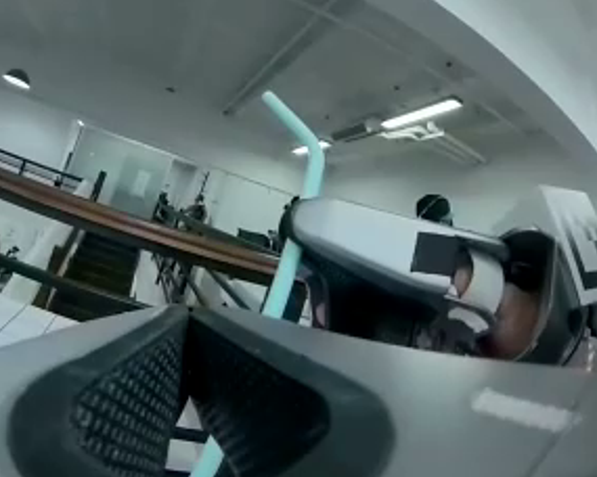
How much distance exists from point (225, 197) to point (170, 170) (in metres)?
1.01

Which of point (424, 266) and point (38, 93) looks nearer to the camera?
point (424, 266)

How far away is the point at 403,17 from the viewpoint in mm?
1248

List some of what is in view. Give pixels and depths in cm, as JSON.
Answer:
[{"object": "straw", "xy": [281, 283], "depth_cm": 15.3}]

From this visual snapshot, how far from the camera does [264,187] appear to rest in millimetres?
5374

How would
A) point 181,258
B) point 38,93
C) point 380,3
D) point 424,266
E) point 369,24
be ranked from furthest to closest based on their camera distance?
point 38,93 > point 369,24 > point 380,3 > point 181,258 > point 424,266

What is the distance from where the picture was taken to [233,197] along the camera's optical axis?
5.16m

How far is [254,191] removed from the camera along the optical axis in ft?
17.40

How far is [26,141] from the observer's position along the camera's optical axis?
3.55 m

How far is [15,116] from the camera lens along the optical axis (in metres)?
3.38

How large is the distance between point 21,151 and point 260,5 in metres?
4.27

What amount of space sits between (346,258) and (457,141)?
4.56 metres

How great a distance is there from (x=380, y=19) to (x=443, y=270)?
11.413 feet

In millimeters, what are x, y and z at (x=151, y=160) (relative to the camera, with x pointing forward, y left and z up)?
(4479, 2250, 1186)

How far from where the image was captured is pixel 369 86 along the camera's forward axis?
158.25 inches

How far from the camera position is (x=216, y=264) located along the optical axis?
0.85 meters

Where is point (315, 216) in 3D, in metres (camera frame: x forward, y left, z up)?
(0.155, -0.008, 0.010)

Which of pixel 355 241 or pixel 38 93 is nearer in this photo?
pixel 355 241
